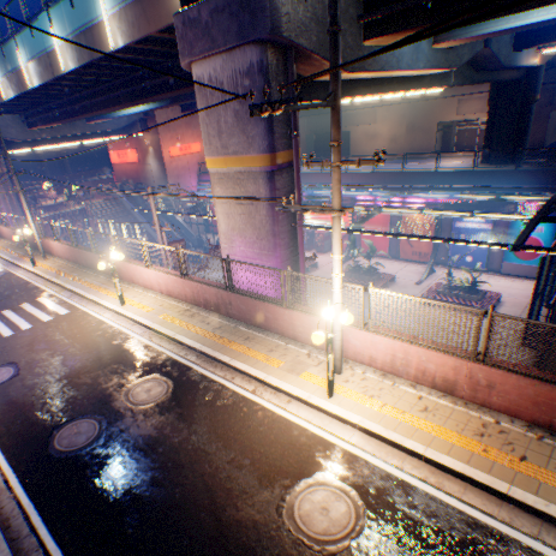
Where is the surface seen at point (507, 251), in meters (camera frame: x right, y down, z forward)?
(15.76, -1.61, 28.86)

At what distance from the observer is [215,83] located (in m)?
12.4

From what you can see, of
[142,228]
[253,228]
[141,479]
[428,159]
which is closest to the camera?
[141,479]

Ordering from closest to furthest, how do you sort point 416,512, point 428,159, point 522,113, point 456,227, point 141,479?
point 416,512 < point 141,479 < point 456,227 < point 522,113 < point 428,159

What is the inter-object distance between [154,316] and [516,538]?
11888mm

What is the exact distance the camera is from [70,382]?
35.0 feet

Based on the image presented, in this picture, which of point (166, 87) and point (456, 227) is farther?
point (456, 227)

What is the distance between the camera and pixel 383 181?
33107 mm

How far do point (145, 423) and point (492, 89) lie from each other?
125ft

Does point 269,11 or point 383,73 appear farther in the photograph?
point 383,73

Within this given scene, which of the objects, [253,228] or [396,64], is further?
[396,64]

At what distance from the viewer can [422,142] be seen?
50698 millimetres

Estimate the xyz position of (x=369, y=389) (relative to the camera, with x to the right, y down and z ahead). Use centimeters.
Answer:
(215, 272, 924)

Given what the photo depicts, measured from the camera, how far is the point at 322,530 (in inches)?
242

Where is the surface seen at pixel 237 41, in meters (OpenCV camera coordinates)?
(-1.20, -6.45, 11.31)

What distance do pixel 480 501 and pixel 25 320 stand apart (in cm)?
1667

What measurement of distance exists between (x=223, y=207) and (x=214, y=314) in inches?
153

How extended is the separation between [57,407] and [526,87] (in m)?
39.0

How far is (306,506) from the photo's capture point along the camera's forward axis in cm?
659

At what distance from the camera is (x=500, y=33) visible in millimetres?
16360

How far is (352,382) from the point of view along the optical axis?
9.54 m

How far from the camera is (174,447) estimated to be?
805cm

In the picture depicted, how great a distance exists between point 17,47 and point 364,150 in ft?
141
